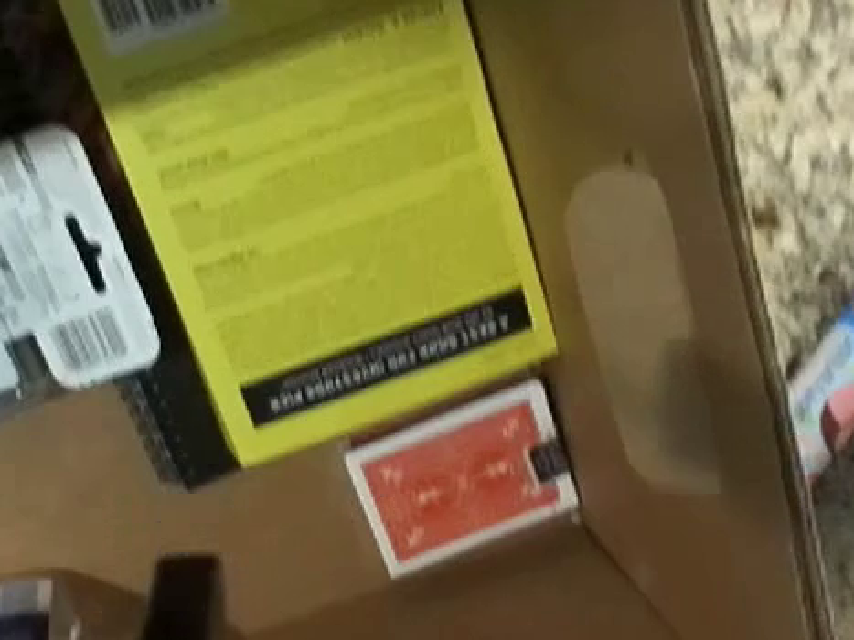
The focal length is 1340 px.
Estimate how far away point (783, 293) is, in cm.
60.7
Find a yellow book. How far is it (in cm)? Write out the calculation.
Pixel: (267, 10)
Endpoints: (140, 213), (486, 93)
Span in the image = √((486 - 140)² + (213 - 93)²) = 366 px
True span ≈ 13.8 cm
Depth = focal length × true span / span in the image = 1340 × 13.8 / 366 = 50.5 cm
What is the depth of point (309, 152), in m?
0.505
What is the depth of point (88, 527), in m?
0.592
